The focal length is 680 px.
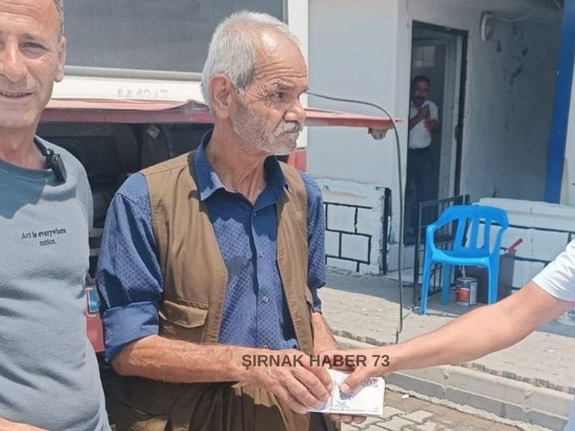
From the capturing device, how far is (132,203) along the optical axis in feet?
5.87

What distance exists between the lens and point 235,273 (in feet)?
6.08

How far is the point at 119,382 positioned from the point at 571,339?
379 cm

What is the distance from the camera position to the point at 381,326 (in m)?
5.20

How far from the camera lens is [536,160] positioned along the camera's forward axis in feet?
28.3

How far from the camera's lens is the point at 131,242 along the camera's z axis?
69.6 inches

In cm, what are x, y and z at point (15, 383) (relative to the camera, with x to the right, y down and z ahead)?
(-59, 36, 152)

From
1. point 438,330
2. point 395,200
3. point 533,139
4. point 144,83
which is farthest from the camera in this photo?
point 533,139

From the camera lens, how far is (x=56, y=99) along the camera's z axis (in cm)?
279

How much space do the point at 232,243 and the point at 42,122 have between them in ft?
4.59

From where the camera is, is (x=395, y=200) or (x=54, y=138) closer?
(x=54, y=138)

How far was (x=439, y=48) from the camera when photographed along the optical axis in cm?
729

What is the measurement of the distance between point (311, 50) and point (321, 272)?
5.25 meters

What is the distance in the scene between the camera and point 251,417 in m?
1.87

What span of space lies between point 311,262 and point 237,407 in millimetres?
497

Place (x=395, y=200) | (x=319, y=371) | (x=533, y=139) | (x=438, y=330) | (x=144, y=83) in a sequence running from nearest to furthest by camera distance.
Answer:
(x=319, y=371) → (x=438, y=330) → (x=144, y=83) → (x=395, y=200) → (x=533, y=139)

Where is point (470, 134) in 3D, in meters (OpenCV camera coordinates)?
(2.04, -0.91, 7.45)

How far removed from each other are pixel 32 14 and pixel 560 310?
5.43 feet

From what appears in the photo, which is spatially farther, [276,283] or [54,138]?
[54,138]

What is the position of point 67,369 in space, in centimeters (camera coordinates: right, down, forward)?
(-50, 36, 161)

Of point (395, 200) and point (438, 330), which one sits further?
point (395, 200)

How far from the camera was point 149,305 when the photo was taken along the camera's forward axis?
1787 mm

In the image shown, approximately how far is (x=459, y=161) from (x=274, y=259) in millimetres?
5940
